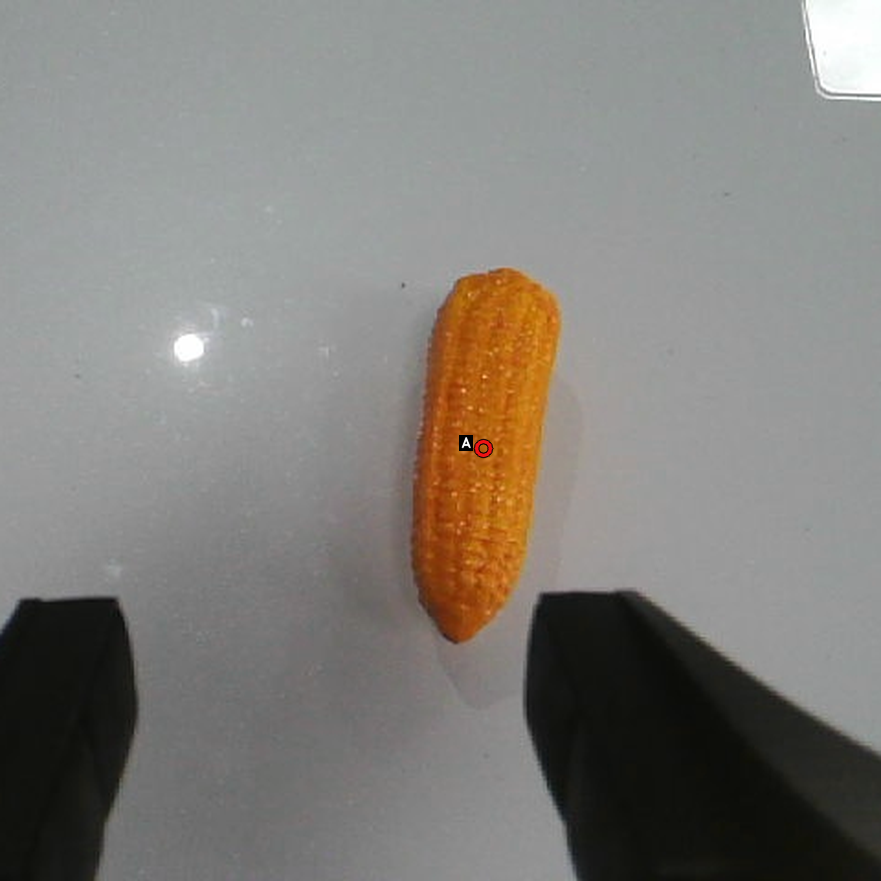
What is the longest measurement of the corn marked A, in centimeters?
13.4
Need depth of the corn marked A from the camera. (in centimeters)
30.3
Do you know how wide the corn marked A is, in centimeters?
4.2
